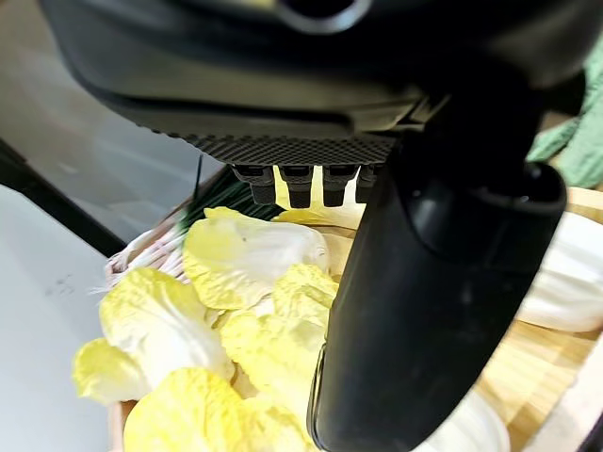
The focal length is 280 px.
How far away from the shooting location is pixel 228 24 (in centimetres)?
3.9

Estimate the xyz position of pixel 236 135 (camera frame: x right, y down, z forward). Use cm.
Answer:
(-1.9, -2.4, 6.9)

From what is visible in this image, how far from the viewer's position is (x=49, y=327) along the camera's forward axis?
23.29 inches

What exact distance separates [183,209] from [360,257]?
1.766 feet

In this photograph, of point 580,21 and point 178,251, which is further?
point 178,251

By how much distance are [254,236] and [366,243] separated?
0.297m

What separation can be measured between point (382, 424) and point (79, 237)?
71.3 cm

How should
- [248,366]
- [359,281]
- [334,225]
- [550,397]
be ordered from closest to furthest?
1. [359,281]
2. [550,397]
3. [248,366]
4. [334,225]

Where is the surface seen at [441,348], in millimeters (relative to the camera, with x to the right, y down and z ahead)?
(25, 23, 57)

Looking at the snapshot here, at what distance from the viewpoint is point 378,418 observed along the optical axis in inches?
2.90

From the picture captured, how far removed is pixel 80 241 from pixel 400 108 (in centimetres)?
72.9

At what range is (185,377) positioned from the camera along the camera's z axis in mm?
219

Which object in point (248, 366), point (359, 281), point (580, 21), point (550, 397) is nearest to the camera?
point (580, 21)

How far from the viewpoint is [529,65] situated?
0.147 ft

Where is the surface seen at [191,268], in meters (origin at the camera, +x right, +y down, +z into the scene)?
(-0.146, 0.041, 0.342)

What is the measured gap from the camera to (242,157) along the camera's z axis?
0.088 meters

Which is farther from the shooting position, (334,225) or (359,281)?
(334,225)

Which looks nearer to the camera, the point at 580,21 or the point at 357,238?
the point at 580,21

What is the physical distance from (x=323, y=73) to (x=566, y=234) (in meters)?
0.188

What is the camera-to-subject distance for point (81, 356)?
27.8cm

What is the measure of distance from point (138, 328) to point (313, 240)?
210 mm

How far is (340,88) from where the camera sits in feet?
0.163

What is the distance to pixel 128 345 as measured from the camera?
0.294 metres
